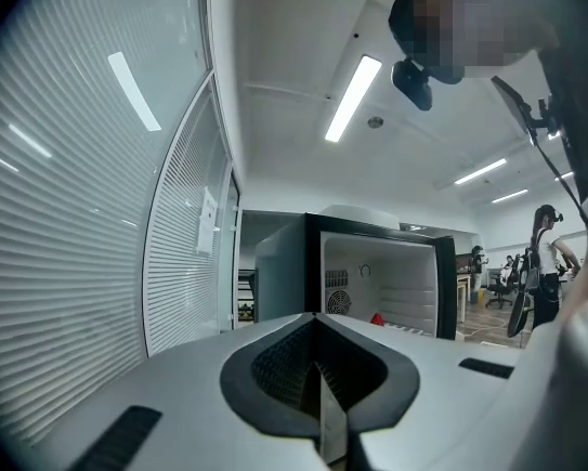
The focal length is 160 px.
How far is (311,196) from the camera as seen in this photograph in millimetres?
3019

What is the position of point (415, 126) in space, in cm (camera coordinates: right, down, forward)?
(210.9, -197.7, 212.9)

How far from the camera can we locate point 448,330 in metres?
0.29

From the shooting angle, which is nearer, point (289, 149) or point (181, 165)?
point (181, 165)

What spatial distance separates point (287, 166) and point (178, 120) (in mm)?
2571

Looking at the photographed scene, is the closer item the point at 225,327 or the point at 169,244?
the point at 169,244

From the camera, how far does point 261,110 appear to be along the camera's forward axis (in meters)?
2.21

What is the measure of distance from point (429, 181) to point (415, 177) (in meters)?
0.49

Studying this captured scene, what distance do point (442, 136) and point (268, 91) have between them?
10.664ft

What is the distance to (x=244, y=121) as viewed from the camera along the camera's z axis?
81.05 inches

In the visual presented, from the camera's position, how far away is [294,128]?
252.7 centimetres

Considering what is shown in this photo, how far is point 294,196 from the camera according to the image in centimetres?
295.3

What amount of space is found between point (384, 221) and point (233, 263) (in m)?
2.56

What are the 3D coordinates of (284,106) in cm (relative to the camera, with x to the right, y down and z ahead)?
(-18.9, -196.8, 213.5)

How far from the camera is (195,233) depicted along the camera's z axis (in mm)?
1082

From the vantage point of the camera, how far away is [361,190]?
128.36 inches

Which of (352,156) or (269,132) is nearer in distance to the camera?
(269,132)

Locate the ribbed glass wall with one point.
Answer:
(63, 235)
